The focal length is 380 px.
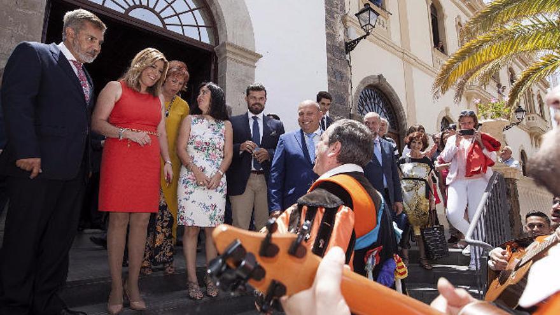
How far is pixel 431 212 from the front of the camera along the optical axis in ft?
17.0

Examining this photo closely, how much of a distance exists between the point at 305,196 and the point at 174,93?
8.46ft

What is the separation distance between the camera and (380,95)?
11.1 metres

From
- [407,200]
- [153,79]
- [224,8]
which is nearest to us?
[153,79]

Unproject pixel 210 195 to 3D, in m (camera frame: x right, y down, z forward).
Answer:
(-0.63, 0.35, 3.47)

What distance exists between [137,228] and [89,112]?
0.97m

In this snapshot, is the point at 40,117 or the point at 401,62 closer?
the point at 40,117

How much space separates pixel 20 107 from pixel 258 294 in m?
2.02

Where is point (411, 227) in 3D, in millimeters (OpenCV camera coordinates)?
(1771, 944, 5145)

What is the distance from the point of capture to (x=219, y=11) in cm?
607

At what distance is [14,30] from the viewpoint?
13.4ft

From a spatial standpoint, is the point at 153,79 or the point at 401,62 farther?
the point at 401,62

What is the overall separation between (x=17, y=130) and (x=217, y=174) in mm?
1584

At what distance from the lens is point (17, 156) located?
7.88 feet

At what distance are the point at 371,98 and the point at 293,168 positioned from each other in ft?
24.7

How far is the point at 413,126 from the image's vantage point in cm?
554

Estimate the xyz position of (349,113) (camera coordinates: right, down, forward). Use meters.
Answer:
(1.46, -0.92, 7.98)

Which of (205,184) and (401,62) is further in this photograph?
(401,62)

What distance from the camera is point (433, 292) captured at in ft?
14.3

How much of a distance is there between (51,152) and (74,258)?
206 cm

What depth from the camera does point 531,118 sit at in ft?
73.9

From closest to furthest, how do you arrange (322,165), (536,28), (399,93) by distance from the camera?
(322,165) → (536,28) → (399,93)

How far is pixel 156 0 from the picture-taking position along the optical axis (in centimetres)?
575
